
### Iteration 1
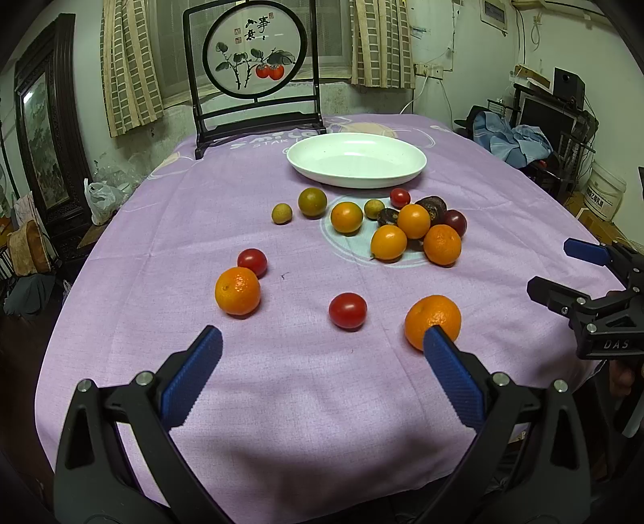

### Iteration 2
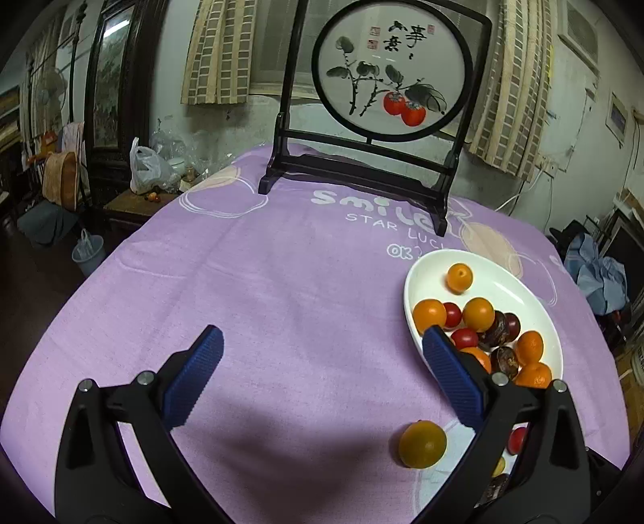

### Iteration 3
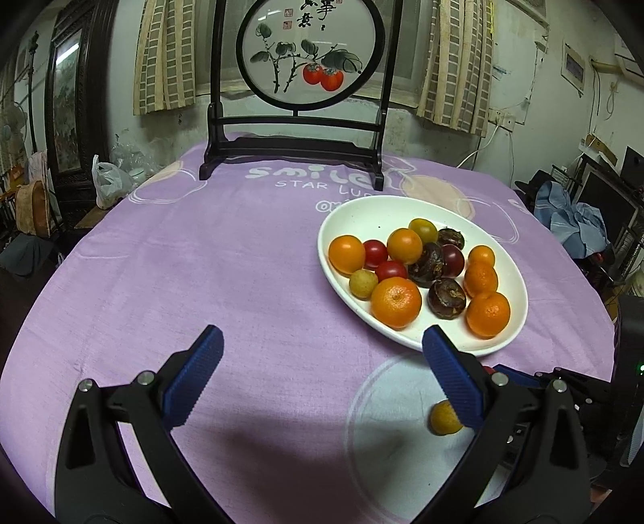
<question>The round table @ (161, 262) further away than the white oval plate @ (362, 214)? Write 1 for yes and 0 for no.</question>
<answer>0</answer>
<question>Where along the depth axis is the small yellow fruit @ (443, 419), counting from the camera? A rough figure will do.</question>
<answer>I'd say 13 centimeters.</answer>
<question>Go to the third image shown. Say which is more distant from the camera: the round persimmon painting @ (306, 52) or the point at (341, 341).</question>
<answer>The round persimmon painting @ (306, 52), it's more distant.</answer>
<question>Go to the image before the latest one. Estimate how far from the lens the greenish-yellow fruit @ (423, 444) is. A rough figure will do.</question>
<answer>About 13 centimeters from the camera.</answer>
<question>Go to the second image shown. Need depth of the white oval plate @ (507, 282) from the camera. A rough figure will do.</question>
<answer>I'd estimate 30 centimeters.</answer>
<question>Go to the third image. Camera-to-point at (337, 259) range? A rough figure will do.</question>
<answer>Around 23 centimeters.</answer>
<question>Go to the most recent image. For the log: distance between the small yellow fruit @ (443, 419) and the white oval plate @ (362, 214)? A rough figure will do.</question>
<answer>About 26 centimeters, straight-line.</answer>
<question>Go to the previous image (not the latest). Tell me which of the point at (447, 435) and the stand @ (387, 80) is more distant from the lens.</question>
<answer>The stand @ (387, 80) sits farther back.</answer>
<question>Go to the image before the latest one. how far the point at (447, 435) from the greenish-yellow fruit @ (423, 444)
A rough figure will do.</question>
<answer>Close to 5 centimeters.</answer>
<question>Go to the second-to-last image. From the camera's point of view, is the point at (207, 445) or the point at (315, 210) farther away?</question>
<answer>My answer is the point at (315, 210).</answer>
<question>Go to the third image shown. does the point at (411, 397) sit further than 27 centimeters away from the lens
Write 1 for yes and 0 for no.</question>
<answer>0</answer>
